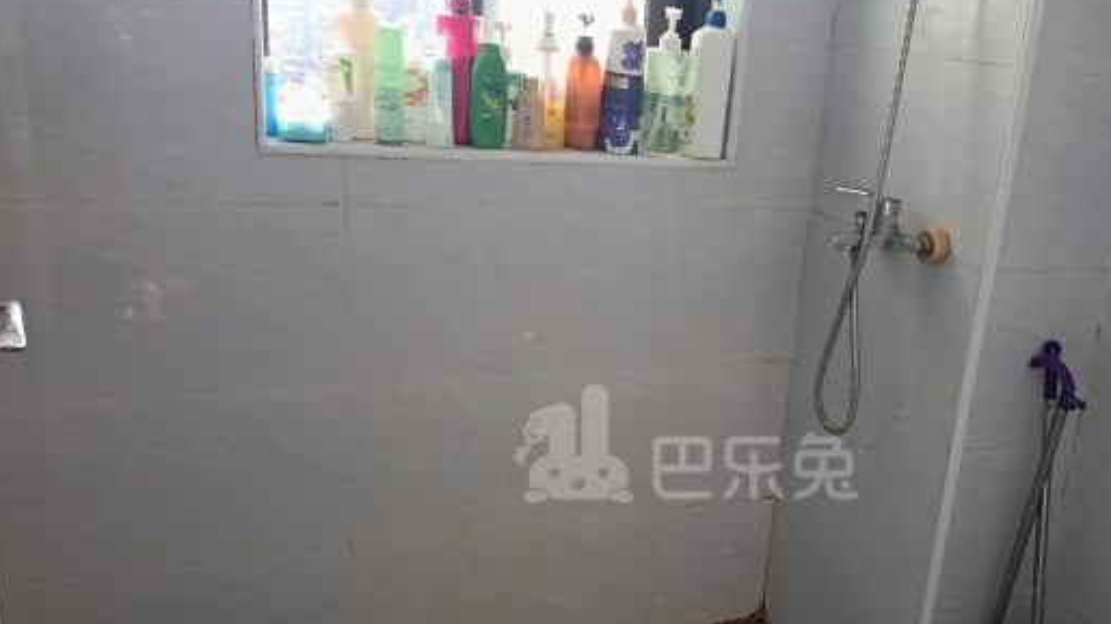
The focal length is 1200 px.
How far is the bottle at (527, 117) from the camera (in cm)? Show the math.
Edges: (531, 76), (527, 150)
Physical size ≈ 12.8 cm
Size in the image = √((531 − 527)² + (150 − 76)²) = 74 px
Depth = focal length × physical size ÷ size in the image = 1200 × 12.8 ÷ 74 = 207.6 cm
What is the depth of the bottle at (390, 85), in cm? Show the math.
Edges: (389, 25), (388, 145)
Physical size ≈ 19.6 cm
Size in the image = √((389 − 388)² + (145 − 25)²) = 120 px
Depth = focal length × physical size ÷ size in the image = 1200 × 19.6 ÷ 120 = 196.0 cm
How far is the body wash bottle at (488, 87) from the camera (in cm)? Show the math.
Edges: (496, 26), (486, 149)
Physical size ≈ 20.7 cm
Size in the image = √((496 − 486)² + (149 − 26)²) = 123 px
Depth = focal length × physical size ÷ size in the image = 1200 × 20.7 ÷ 123 = 202.0 cm
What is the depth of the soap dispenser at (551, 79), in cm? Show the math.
Edges: (546, 9), (555, 150)
Physical size ≈ 24.9 cm
Size in the image = √((555 − 546)² + (150 − 9)²) = 141 px
Depth = focal length × physical size ÷ size in the image = 1200 × 24.9 ÷ 141 = 211.9 cm
